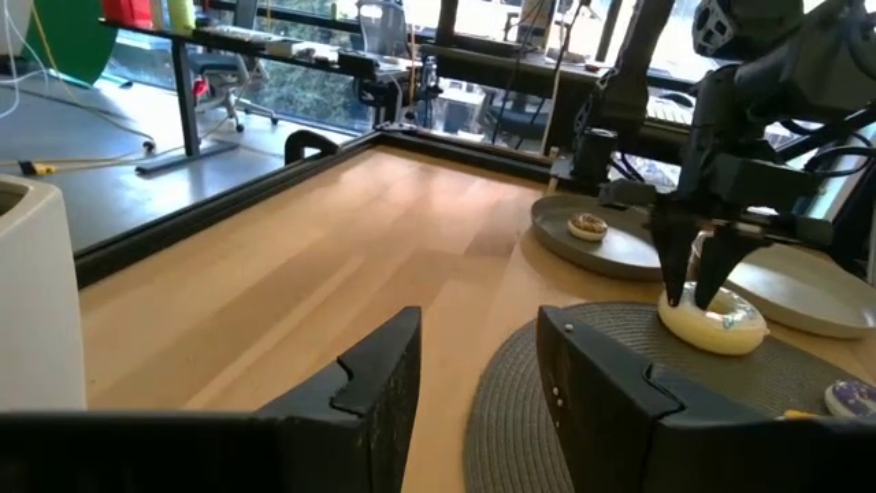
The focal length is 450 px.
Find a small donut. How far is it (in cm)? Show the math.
Location: (589, 226)
Edge pixels: (568, 220), (605, 233)
Size in pixels = √((605 - 568)² + (233 - 220)²) = 39 px
Physical size ≈ 4.8 cm
Depth = focal length · physical size / size in pixels = 450 · 4.8 / 39 = 55.4 cm
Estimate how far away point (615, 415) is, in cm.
6.9
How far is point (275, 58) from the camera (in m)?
2.301
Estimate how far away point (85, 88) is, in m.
4.198
